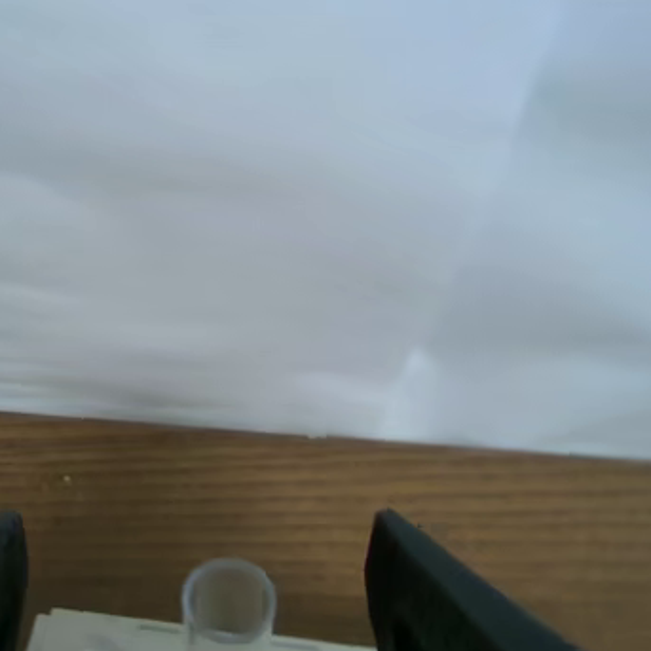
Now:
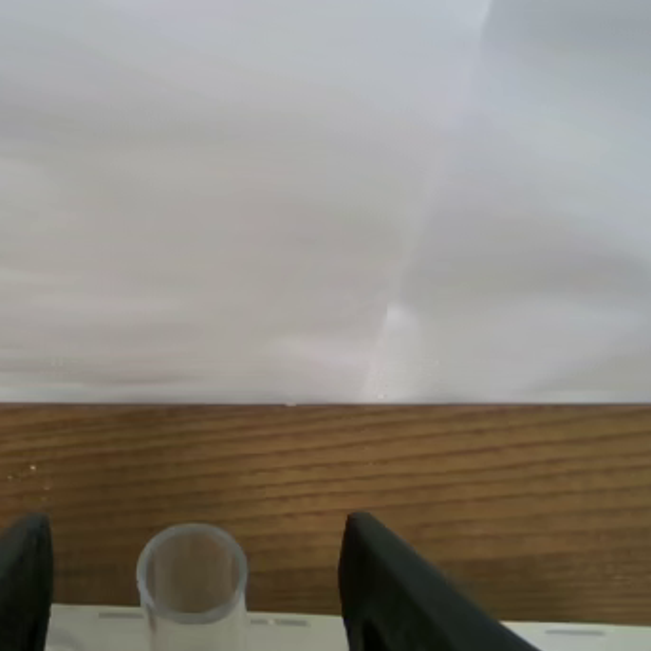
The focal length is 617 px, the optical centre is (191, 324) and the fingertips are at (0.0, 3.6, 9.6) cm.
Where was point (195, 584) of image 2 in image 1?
[231, 610]
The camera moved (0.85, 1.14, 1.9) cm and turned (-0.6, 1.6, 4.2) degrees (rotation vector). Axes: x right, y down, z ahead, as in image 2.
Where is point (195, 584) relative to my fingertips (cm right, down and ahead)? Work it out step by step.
Match in image 1: (231, 610)
Lens distortion: small
Without the rotation = (231, 610) rotated by (0.6, -1.6, -4.2) degrees = (234, 599)
Parallax in x = 234 - 195 = 39 px
Pixels from centre = 234 - 191 = 43 px
Depth = (focal length * move right - pixels from centre * move ahead) / parallax = (617 * 0.85 - 43 * 1.9) / 39 = (524.45 - 81.7) / 39 = 442.75 / 39 = 11.4 cm
Right of the camera = (x - centre x) * depth / focal length = (195 - 191) * 11.4 / 617 = 0.1 cm
Down from the camera = (y - centre y) * depth / focal length = (584 - 324) * 11.4 / 617 = 4.8 cm
Offset = (right, down, depth) - fingertips = (0.1, 4.8, 11.4) - (0.0, 3.6, 9.6) = (0.1, 1.2, 1.8) cm
Between the fingers? no
